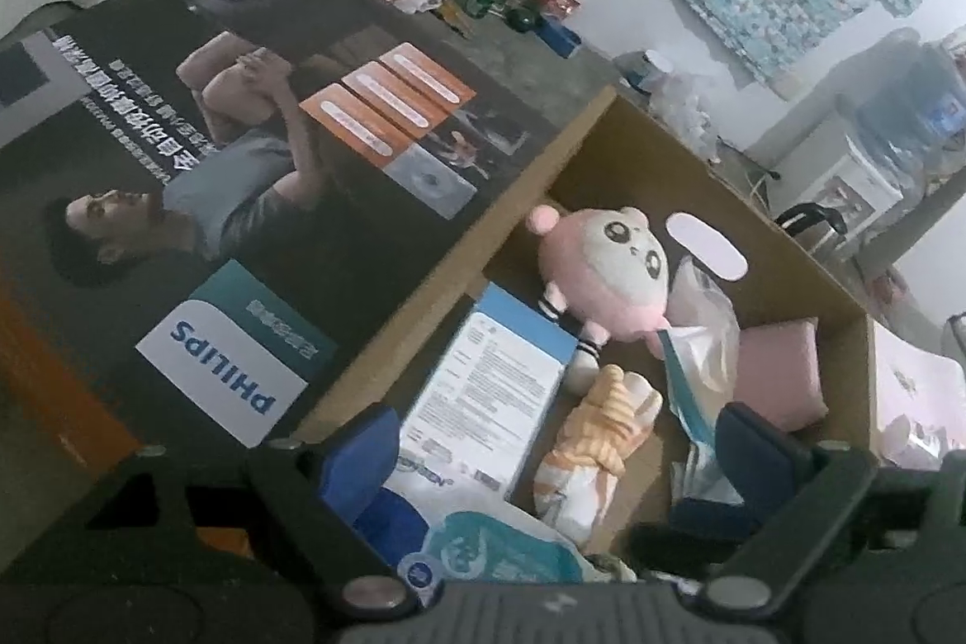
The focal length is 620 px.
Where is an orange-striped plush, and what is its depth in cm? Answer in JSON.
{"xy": [600, 433], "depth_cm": 34.0}
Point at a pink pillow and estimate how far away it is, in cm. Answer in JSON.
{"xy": [785, 376], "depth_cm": 43.1}
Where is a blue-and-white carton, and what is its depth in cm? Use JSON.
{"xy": [485, 390], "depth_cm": 33.4}
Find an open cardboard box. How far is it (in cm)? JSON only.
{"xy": [617, 134], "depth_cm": 45.9}
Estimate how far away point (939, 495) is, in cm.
7.0
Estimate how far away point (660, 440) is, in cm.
41.7
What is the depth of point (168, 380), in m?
0.300
